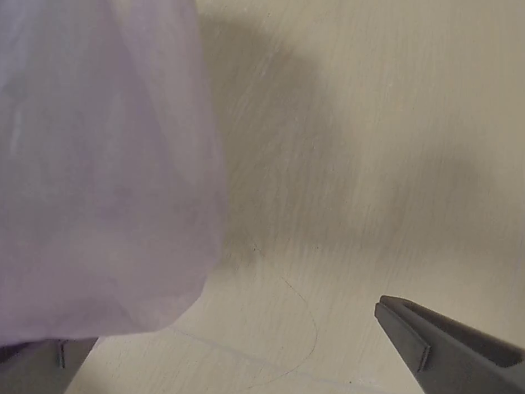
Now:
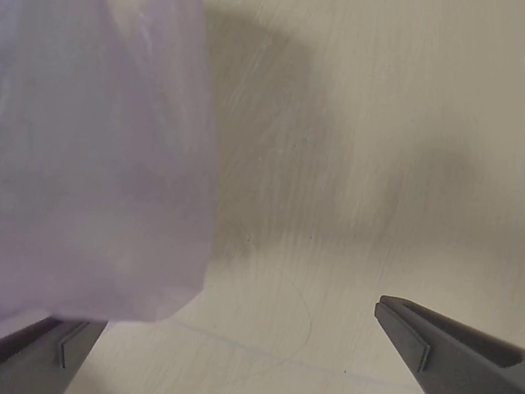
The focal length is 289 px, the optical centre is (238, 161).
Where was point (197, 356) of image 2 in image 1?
[202, 366]
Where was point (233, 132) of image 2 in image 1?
[239, 141]
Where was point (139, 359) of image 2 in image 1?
[144, 367]
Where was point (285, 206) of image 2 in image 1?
[291, 215]
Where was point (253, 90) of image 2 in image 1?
[260, 98]
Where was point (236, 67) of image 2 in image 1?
[242, 75]
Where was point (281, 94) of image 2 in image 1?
[287, 102]
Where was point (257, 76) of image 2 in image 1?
[263, 84]
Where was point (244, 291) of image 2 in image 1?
[250, 300]
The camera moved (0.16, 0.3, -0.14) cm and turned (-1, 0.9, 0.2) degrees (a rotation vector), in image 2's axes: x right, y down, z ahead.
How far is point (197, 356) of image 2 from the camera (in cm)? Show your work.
In image 1: (202, 366)
Lens distortion: too large to triangulate
Depth ≈ 21.8 cm
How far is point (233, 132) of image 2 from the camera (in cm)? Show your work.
In image 1: (239, 141)
Lens distortion: small
Corrected for the turn = (239, 141) rotated by (1, -0.9, -0.2) degrees = (234, 136)
Disparity in y = 136 - 132 = 4 px, too small to triangulate
Depth ≈ 26.2 cm
